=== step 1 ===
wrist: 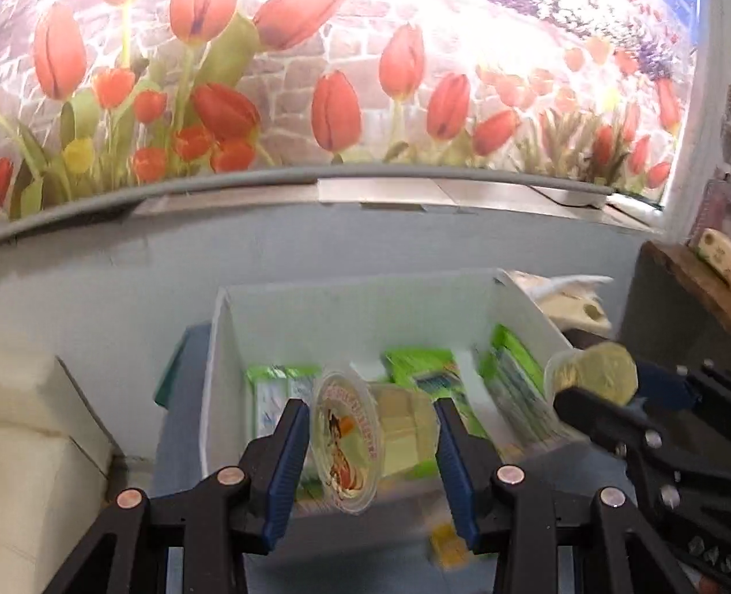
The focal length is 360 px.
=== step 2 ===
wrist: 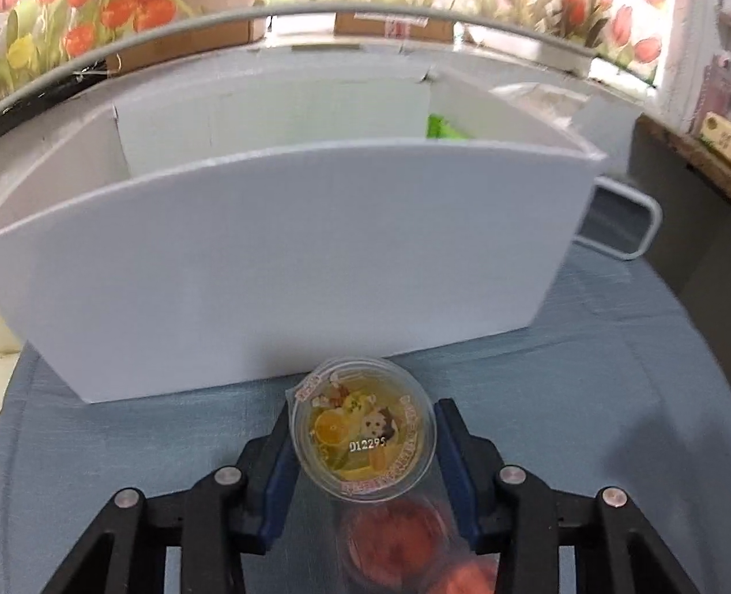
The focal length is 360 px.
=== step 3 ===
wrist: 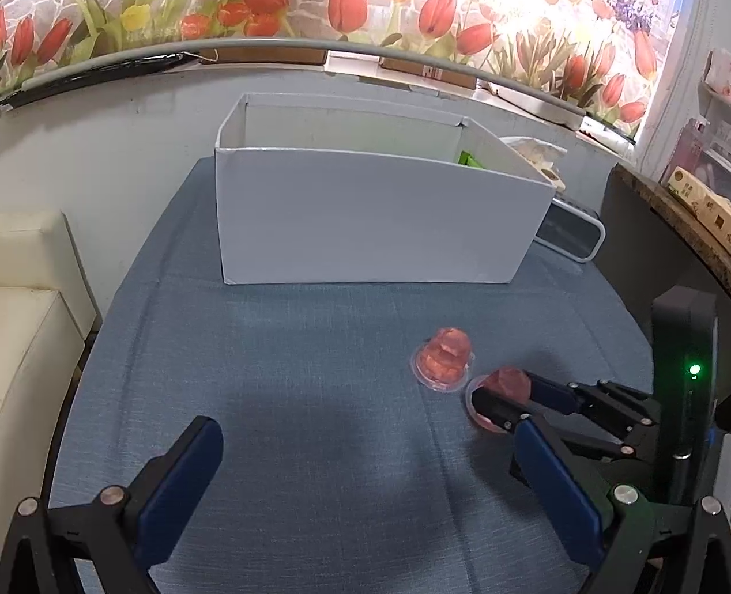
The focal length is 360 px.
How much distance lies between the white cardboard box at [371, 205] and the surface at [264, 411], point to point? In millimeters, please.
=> 164 millimeters.
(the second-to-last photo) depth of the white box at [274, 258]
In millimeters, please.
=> 125 millimeters.
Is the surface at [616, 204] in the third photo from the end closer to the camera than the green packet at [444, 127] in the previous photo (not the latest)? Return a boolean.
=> False
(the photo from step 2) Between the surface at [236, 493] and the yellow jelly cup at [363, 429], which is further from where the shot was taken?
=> The yellow jelly cup at [363, 429].
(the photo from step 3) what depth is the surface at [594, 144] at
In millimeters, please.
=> 634 millimeters.
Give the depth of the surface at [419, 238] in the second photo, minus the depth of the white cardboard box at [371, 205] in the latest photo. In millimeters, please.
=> -125 millimeters.
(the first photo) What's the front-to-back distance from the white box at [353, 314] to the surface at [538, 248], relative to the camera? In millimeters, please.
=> 206 millimeters.
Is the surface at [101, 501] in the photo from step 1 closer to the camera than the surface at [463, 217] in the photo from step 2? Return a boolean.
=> False
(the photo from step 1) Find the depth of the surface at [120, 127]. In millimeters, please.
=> 315 millimeters.
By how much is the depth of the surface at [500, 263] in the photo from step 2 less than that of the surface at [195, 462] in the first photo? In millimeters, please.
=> 122 millimeters.
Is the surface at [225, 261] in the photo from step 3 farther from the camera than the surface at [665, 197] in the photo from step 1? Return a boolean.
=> False
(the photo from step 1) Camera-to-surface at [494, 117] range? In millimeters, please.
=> 425 millimeters.
